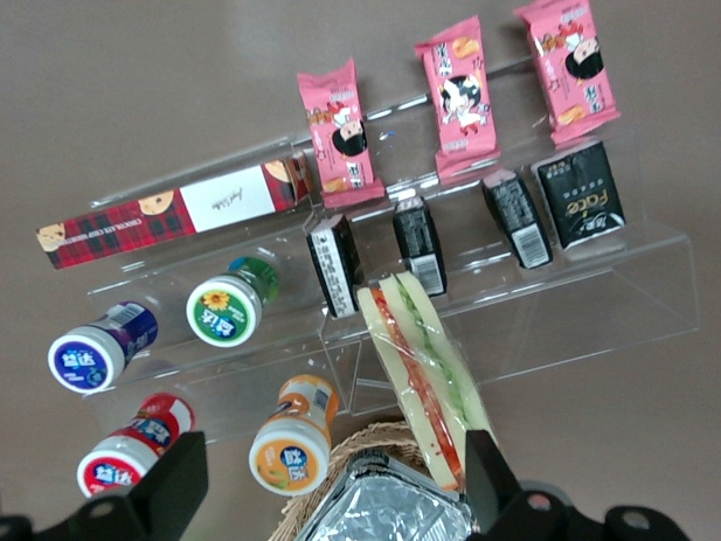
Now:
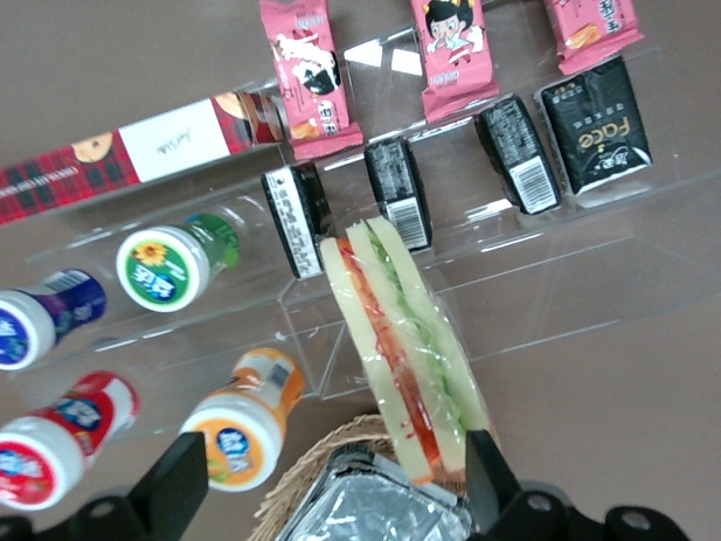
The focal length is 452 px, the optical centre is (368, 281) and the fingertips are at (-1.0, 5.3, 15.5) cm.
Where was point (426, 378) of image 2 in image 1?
[449, 408]
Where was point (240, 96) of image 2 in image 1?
[285, 163]
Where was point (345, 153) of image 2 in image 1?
[372, 207]
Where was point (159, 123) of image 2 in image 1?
[215, 184]
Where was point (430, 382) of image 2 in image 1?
[452, 411]
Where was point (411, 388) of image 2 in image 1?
[437, 415]
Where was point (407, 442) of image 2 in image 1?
[436, 458]
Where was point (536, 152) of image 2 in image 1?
[533, 220]
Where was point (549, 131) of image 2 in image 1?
[543, 198]
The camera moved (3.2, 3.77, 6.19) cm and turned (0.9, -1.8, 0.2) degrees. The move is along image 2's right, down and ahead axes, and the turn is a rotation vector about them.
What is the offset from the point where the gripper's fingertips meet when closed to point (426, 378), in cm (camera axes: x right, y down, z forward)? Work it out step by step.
Match in image 1: (449, 408)
Lens distortion: small
Without the rotation = (449, 408) rotated by (-0.9, 1.8, -0.2) degrees = (465, 416)
Parallax in x = 465 - 426 = 39 px
Pixels from centre = 465 - 368 = 97 px
Depth = (focal length × move right - pixels from centre × move ahead) / parallax = (452 × 3.2 - 97 × 6.19) / 39 = (1446.4 - 600.43) / 39 = 845.97 / 39 = 21.7 cm
Right of the camera = (x - centre x) × depth / focal length = (426 - 368) × 21.7 / 452 = 2.8 cm
Down from the camera = (y - centre y) × depth / focal length = (378 - 281) × 21.7 / 452 = 4.7 cm
Offset = (right, down, depth) - fingertips = (2.8, 4.7, 21.7) - (-1.0, 5.3, 15.5) = (3.8, -0.6, 6.2) cm
Would the fingertips close on that exact spot? no
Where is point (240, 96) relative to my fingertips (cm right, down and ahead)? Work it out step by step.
Match in image 1: (285, 163)
Lens distortion: small
Without the rotation = (285, 163) rotated by (-0.9, 1.8, -0.2) degrees = (300, 171)
Parallax in y = 171 - 96 = 75 px
Pixels from centre = 171 - 281 = -110 px
Depth = (focal length × move down - pixels from centre × move ahead) / parallax = (452 × 3.77 - (-110) × 6.19) / 75 = (1704.04 - (-680.9)) / 75 = 2384.94 / 75 = 31.8 cm
Right of the camera ≈ -9.1 cm
Down from the camera ≈ -13.1 cm
Offset = (right, down, depth) - fingertips = (-9.1, -13.1, 31.8) - (-1.0, 5.3, 15.5) = (-8.1, -18.4, 16.3) cm
Would the fingertips close on that exact spot? no
